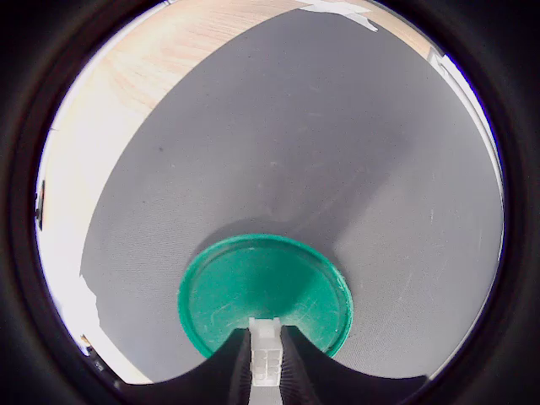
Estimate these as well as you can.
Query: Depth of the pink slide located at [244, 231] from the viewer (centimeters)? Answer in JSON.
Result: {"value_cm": null}
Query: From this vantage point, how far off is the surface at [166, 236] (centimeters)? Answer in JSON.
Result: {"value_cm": 11.2}
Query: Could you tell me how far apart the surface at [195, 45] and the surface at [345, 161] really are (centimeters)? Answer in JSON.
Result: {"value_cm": 13.5}
